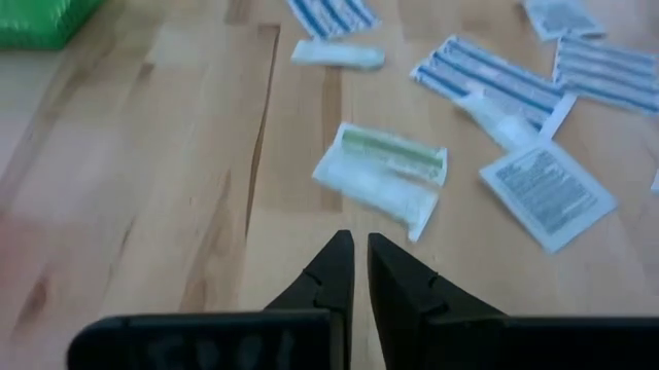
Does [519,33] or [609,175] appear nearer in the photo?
[609,175]

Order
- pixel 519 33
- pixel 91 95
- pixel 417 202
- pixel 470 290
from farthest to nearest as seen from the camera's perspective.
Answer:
pixel 519 33 > pixel 91 95 > pixel 417 202 > pixel 470 290

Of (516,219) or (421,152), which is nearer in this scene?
(516,219)

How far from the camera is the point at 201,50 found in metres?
0.23

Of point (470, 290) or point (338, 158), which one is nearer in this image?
point (470, 290)

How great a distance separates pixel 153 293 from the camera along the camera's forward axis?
13.8cm

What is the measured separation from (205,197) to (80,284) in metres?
0.06

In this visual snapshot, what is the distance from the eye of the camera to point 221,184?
167 mm

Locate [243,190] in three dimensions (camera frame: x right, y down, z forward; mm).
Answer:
(-44, 1, 165)

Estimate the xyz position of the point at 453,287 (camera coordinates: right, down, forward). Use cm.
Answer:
(2.5, 2.1, 6.9)

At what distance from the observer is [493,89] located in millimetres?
203

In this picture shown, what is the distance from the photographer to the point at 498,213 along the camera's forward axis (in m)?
0.16

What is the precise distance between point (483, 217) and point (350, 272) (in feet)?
0.34

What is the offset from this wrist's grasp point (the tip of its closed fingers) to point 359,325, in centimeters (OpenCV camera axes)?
(0.1, 3.5, 2.2)

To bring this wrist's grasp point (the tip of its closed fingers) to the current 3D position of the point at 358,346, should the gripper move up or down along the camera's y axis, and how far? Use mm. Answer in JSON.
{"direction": "down", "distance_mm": 42}

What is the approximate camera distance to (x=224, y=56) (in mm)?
222

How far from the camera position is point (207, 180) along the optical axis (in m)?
0.17

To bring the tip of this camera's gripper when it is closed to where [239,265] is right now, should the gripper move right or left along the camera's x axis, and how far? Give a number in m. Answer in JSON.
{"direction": "left", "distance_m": 0.050}

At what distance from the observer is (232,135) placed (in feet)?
0.61

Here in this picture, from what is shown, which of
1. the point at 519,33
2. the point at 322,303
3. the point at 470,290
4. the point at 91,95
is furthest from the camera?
the point at 519,33

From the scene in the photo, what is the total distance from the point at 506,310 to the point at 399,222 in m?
0.06

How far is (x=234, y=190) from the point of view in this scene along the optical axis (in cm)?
16.5

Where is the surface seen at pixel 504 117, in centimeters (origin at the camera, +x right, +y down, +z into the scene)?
(9.7, -4.0, 18.8)

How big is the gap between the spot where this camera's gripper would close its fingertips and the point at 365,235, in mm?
43

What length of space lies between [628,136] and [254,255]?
0.21 m

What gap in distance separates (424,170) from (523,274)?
2.55 inches

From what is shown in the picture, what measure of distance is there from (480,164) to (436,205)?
1.43 inches
